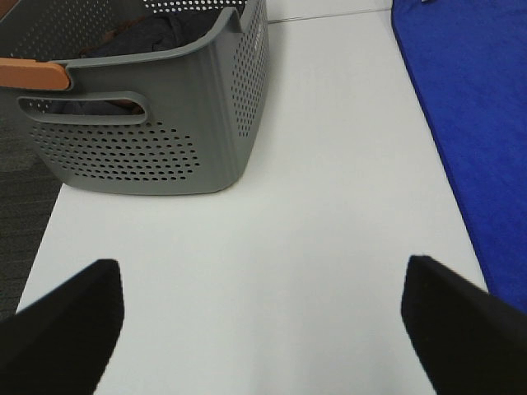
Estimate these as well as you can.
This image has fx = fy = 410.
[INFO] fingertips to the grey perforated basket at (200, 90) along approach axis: 25.3cm
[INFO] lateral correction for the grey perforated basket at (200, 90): Left
